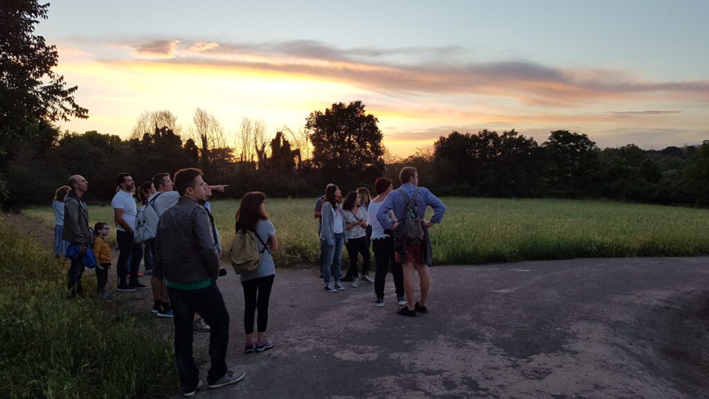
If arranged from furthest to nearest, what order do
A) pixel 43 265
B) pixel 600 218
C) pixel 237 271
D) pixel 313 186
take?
pixel 313 186 > pixel 600 218 > pixel 43 265 > pixel 237 271

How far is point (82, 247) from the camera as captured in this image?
6910 mm

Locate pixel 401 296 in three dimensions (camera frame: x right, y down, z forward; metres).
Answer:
(0.76, 1.55, 7.43)

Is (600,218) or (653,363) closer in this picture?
(653,363)

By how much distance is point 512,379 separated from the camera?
4.57 meters

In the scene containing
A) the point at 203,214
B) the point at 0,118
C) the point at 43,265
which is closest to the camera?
the point at 203,214

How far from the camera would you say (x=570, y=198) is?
61406 millimetres

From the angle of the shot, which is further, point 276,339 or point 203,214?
point 276,339

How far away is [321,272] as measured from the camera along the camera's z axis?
9961mm

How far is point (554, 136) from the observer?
69.3 m

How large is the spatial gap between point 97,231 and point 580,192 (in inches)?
2516

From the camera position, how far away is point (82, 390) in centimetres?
390

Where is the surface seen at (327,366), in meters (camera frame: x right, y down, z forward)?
(-0.28, 1.77, 4.89)

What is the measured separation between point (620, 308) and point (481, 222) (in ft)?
42.2

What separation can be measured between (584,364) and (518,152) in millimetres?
64646

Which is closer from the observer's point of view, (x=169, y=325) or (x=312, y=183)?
(x=169, y=325)

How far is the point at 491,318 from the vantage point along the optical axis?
21.9 ft

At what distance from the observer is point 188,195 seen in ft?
14.0

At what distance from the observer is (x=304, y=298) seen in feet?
26.2

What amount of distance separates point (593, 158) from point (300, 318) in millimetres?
69051

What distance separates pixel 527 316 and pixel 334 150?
56979 mm

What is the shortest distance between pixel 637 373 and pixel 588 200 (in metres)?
59.6

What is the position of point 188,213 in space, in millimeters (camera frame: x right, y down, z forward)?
(-1485, 121, 4141)
